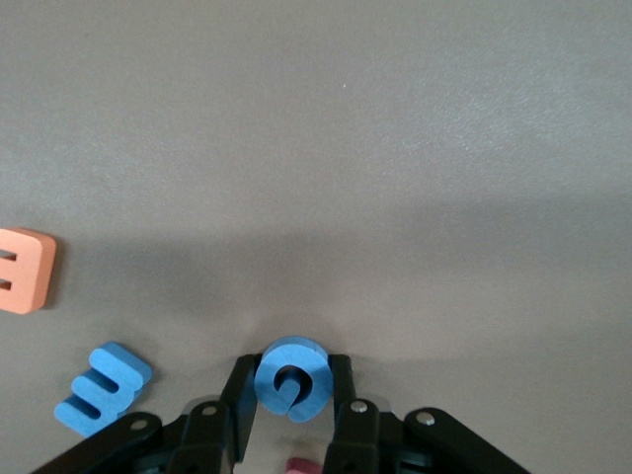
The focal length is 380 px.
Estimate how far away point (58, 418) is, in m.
0.153
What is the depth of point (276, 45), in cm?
14.4
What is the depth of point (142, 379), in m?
0.150
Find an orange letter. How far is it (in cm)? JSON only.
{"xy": [27, 267], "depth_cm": 14.6}
